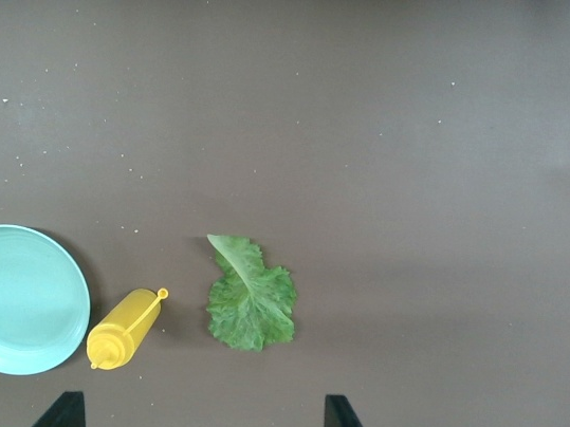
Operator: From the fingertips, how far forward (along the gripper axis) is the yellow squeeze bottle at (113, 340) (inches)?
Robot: Roughly 8.8 in
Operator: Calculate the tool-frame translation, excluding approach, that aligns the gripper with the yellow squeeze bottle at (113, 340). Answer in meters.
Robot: Left: 0.104 m / down: 0.048 m
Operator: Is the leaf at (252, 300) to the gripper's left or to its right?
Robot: Right
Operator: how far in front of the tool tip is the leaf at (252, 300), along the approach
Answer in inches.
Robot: Roughly 14.0 in
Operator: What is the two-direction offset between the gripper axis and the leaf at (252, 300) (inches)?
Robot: Right: 1.4 in / down: 1.5 in
